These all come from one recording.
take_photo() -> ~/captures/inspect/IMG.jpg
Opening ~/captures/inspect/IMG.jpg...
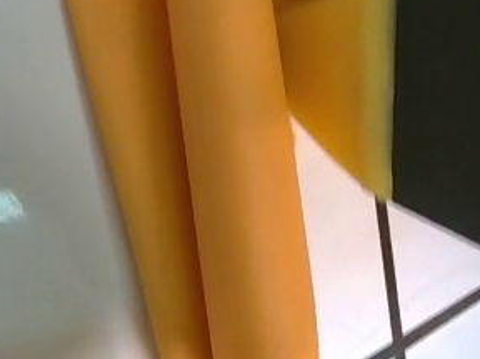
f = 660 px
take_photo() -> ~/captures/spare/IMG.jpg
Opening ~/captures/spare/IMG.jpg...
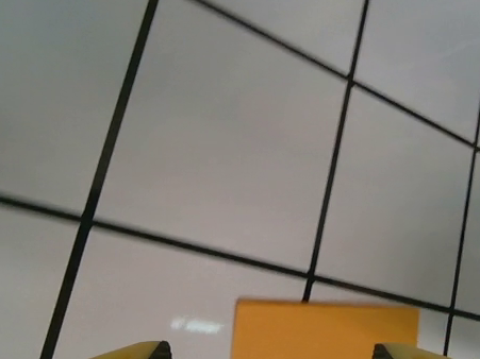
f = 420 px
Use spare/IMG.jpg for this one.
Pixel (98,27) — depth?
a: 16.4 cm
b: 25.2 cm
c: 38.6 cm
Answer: a
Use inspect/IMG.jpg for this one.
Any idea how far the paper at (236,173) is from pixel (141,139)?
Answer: 1.7 cm
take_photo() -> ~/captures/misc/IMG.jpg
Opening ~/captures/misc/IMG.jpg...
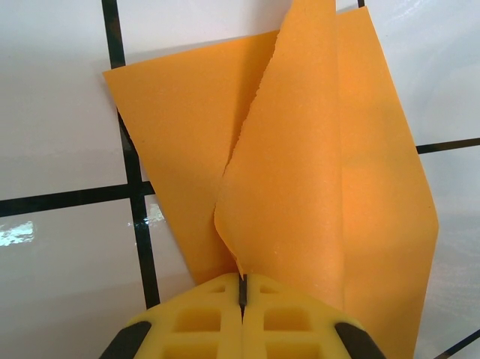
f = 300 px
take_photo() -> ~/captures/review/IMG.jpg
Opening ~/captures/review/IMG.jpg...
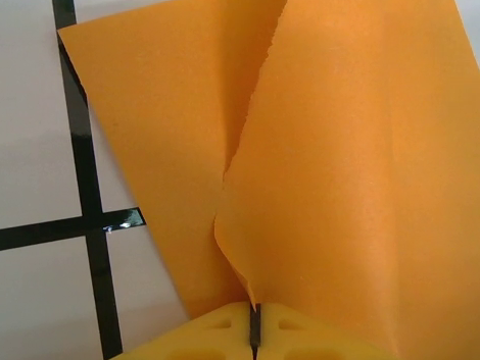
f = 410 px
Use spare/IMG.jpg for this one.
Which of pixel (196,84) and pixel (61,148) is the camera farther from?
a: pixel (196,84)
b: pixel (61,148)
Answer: a
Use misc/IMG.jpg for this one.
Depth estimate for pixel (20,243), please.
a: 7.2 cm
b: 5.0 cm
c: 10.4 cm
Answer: a
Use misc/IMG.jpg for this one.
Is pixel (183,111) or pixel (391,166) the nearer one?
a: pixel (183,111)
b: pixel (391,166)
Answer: a
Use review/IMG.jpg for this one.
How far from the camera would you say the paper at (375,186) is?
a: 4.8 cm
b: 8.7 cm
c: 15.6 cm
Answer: b
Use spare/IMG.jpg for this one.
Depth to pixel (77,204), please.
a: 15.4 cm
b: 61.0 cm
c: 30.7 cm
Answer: a
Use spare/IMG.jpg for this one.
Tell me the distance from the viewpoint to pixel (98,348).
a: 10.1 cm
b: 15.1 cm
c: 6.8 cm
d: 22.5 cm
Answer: b
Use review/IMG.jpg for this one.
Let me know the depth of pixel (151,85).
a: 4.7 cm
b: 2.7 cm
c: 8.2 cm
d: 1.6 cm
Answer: c
